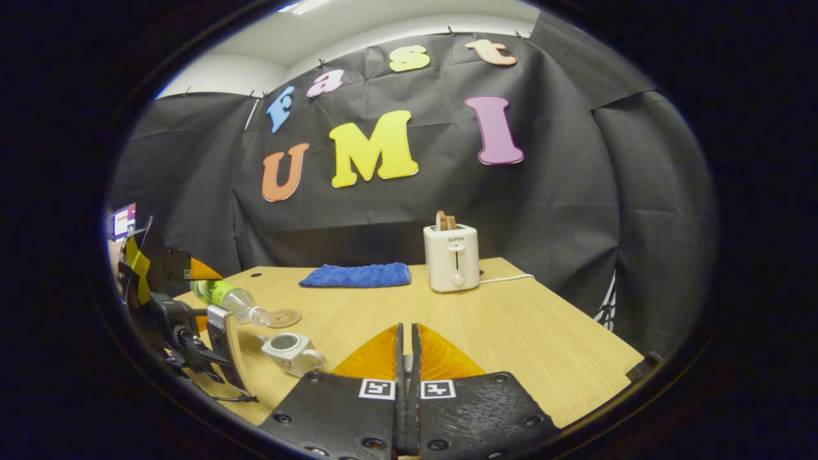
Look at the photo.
Question: Grasp planning: width of the white toaster (mm)?
Answer: Around 126 mm

Question: Which is more close to camera, the white toaster or the blue cloth?
Answer: The white toaster

